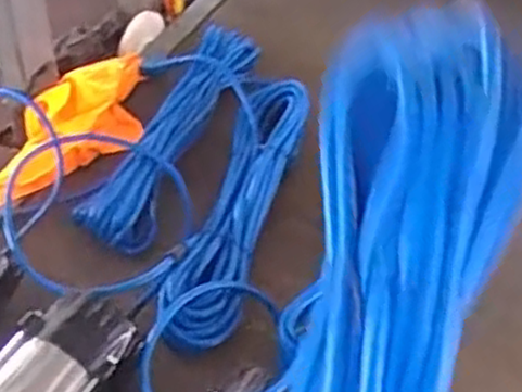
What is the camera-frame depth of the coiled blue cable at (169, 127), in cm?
89.1
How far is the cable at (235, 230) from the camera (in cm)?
81.1
